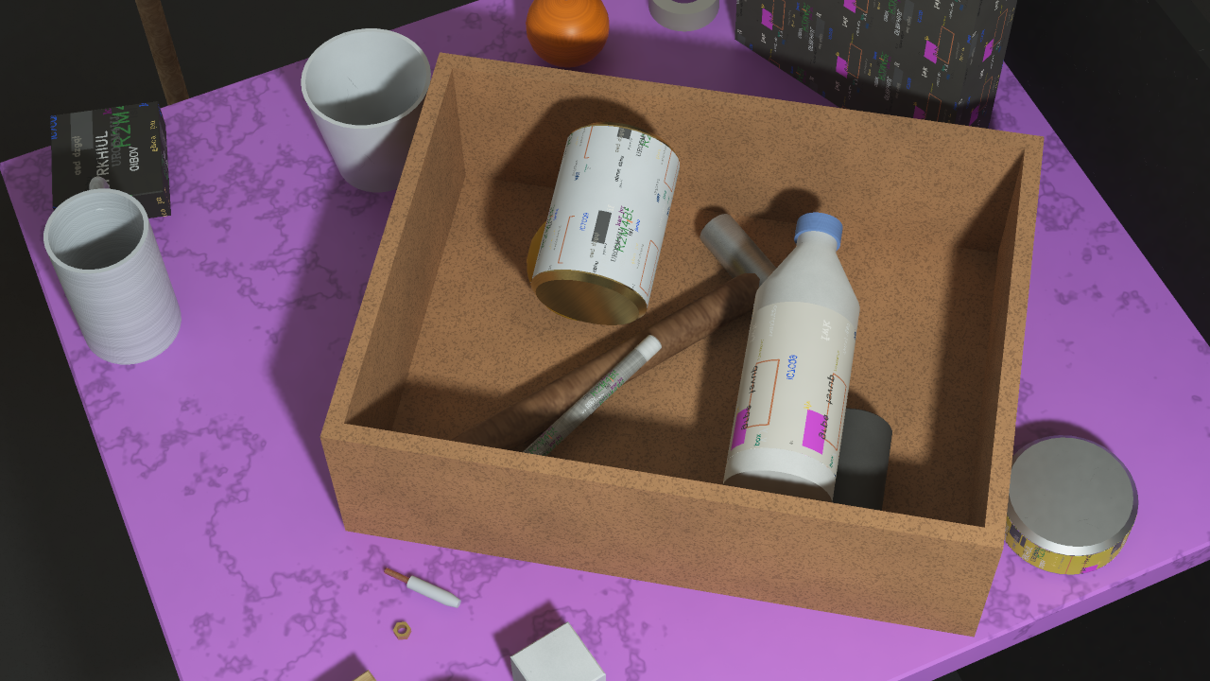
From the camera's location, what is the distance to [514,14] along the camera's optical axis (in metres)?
1.524

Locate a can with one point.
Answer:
(1069, 505)

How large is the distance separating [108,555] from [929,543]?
1.274 meters

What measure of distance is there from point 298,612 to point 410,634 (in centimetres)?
7.3

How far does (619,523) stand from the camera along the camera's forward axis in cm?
120.9

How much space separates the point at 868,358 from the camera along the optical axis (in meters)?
1.350

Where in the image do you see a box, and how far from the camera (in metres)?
(112, 154), 1.422 metres

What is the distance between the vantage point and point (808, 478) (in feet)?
3.929

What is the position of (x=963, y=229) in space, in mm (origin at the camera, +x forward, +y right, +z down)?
(1380, 245, -76)

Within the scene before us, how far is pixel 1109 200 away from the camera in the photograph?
141.4 cm

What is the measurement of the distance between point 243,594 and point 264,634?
31 mm

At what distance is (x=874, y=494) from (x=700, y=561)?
0.117 metres

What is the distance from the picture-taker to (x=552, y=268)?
123.5cm

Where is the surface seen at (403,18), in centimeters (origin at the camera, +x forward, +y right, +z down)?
(260.5, -26.0, -41.4)

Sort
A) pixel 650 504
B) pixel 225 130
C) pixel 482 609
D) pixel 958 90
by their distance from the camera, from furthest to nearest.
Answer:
pixel 225 130 → pixel 958 90 → pixel 482 609 → pixel 650 504

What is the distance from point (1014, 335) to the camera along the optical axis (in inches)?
48.03

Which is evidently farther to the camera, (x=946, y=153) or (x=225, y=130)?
(x=225, y=130)

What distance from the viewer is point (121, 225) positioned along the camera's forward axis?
1.335m
